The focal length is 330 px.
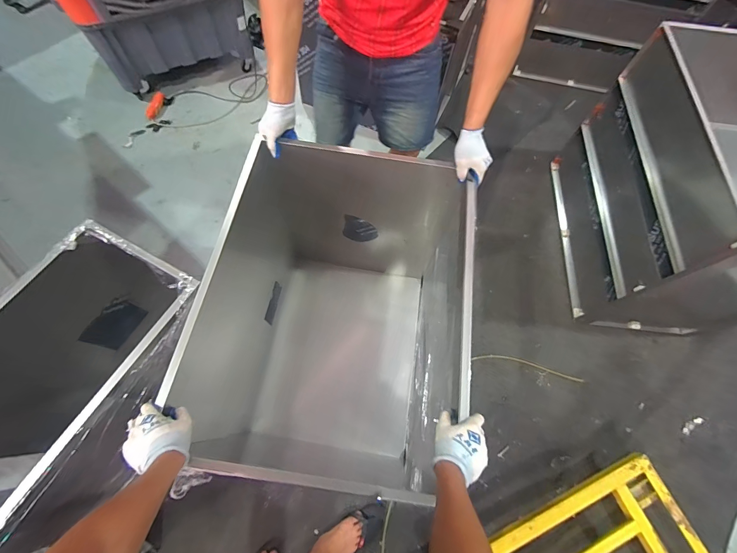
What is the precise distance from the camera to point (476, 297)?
1.564 meters

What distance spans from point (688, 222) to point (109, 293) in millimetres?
2091

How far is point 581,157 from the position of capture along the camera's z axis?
1.627 meters

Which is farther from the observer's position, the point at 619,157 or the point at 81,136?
the point at 81,136

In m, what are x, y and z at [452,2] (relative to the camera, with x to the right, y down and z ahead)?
(0.306, -1.003, 1.214)

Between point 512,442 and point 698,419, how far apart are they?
0.805 m

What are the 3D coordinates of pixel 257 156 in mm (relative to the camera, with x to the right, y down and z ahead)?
(-291, -315, 874)

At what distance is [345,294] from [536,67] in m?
1.842

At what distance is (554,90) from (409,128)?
1.524m

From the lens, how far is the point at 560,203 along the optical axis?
173.2 cm

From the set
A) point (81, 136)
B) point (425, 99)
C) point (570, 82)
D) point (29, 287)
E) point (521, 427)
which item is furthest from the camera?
point (570, 82)

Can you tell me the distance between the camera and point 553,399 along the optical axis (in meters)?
1.359

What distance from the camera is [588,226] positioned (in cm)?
150.2

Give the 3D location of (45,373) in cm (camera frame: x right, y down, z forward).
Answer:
(-78.8, 23.7, 81.0)

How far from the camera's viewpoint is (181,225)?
5.260ft

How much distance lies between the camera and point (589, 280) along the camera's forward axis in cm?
147.8

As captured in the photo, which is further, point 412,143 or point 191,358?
point 412,143

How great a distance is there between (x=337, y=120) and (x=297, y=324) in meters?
0.840

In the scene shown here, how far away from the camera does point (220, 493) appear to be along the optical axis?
3.922 ft

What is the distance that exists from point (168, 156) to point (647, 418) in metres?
2.509

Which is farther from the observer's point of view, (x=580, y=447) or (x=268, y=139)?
(x=580, y=447)

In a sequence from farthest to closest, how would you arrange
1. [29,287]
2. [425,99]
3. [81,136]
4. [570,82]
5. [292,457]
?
[570,82], [81,136], [292,457], [425,99], [29,287]

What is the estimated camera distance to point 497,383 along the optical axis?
1.410 meters
